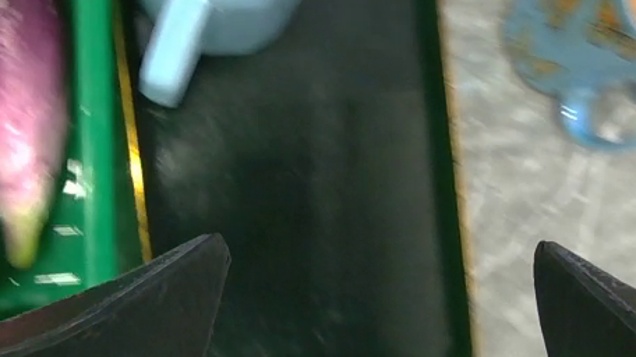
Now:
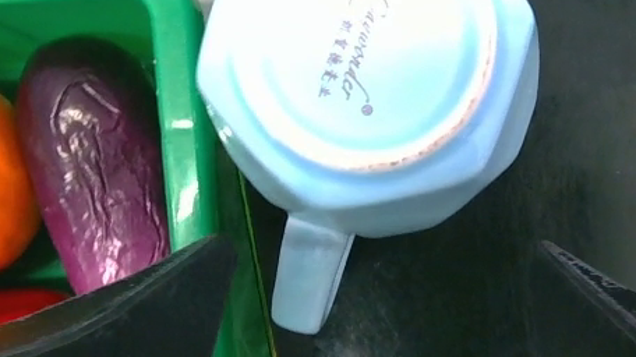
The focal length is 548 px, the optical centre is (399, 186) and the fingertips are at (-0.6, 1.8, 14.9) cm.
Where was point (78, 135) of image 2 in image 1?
out of view
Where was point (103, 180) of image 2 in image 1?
out of view
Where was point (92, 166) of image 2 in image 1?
out of view
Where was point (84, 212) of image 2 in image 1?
out of view
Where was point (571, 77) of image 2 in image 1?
out of view
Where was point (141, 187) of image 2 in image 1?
out of view
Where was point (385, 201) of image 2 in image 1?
out of view
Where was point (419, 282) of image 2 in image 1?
[236, 103]
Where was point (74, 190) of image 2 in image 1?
out of view
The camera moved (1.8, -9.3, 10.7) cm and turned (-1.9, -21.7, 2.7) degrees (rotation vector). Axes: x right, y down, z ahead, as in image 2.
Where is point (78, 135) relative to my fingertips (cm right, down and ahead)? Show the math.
Match in image 1: out of view, so can't triangulate
Depth by eye ≈ 16.5 cm
Right of the camera = (x − centre x) × depth / focal length = (78 − 399) × 16.5 / 548 = -9.7 cm
Down from the camera = (y − centre y) × depth / focal length = (135 − 186) × 16.5 / 548 = -1.5 cm
From the fingertips = (right, down, depth) − fingertips = (-9.7, -1.5, 16.5) − (-0.6, 1.8, 14.9) = (-9.1, -3.3, 1.6) cm
If I closed now, would that point be between the fingertips? no
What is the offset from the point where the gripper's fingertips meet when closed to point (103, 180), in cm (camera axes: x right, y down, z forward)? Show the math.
Match in image 1: out of view, so can't triangulate
Depth by eye ≈ 16.7 cm
Right of the camera = (x − centre x) × depth / focal length = (103 − 399) × 16.7 / 548 = -9.0 cm
Down from the camera = (y − centre y) × depth / focal length = (180 − 186) × 16.7 / 548 = -0.2 cm
From the fingertips = (right, down, depth) − fingertips = (-9.0, -0.2, 16.7) − (-0.6, 1.8, 14.9) = (-8.4, -2.0, 1.8) cm
If I closed now, would that point be between the fingertips? no
